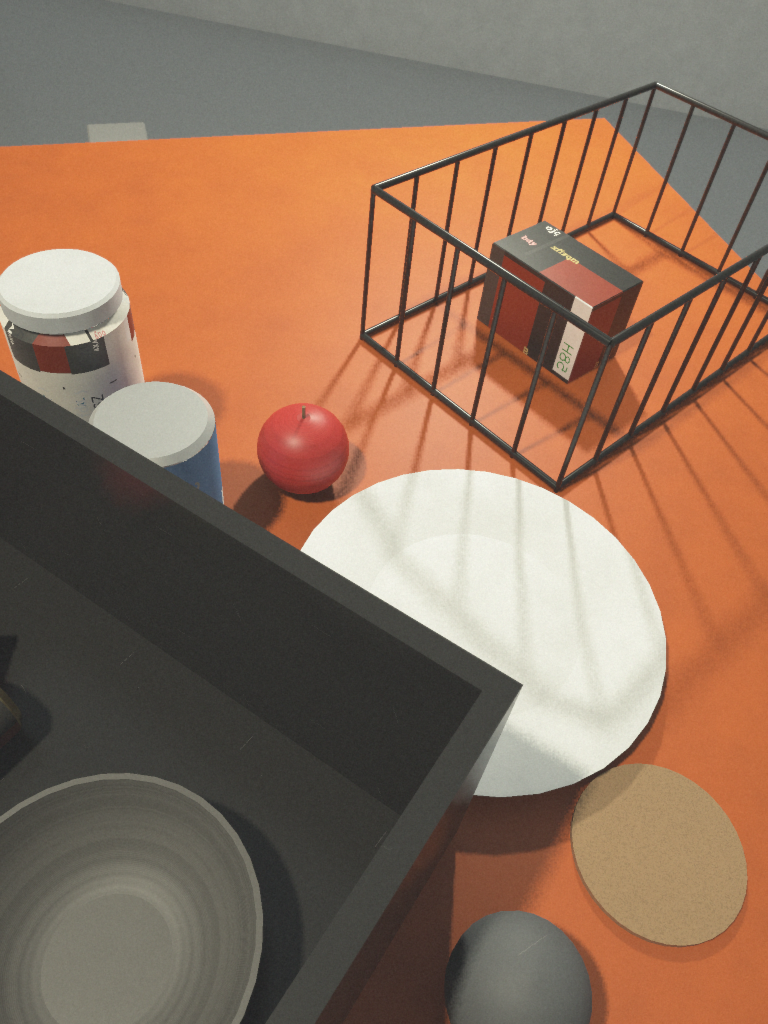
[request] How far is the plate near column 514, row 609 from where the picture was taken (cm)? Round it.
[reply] Approximately 54 centimeters.
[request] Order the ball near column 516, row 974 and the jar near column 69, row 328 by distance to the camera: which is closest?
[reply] The ball.
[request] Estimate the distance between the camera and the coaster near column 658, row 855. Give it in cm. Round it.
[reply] Approximately 44 centimeters.
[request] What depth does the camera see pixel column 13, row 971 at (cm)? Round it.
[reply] Approximately 38 centimeters.
